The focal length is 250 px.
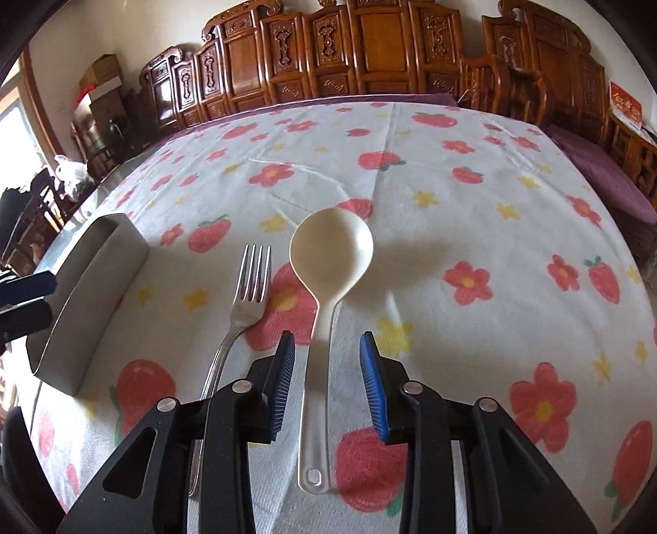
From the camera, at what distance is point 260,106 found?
3.489 feet

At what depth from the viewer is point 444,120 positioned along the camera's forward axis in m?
0.329

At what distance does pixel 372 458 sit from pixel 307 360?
0.063m

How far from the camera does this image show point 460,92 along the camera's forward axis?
0.743 m

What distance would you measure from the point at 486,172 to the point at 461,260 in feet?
0.483

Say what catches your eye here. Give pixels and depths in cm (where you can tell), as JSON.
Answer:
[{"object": "tray", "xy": [95, 296]}, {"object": "metal fork", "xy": [251, 288], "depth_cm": 17.4}, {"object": "cream plastic spoon", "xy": [331, 247], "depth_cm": 16.7}]

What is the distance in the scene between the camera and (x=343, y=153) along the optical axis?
0.937ft

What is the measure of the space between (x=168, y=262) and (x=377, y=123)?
0.353 meters

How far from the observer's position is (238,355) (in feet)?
0.483

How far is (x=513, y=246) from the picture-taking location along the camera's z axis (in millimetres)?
160

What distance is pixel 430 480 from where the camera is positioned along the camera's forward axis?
0.041 m

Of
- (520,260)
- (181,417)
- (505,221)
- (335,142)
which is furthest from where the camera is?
(335,142)

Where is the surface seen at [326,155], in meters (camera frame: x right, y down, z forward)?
(-0.001, -0.150, 0.287)

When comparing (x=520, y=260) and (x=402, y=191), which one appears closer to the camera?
(x=520, y=260)

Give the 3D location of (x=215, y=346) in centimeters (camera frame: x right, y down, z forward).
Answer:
(-7.5, 4.7, 15.3)

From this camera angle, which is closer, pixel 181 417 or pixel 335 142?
pixel 181 417

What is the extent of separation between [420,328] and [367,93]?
1.142 metres

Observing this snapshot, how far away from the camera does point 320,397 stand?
0.120 m
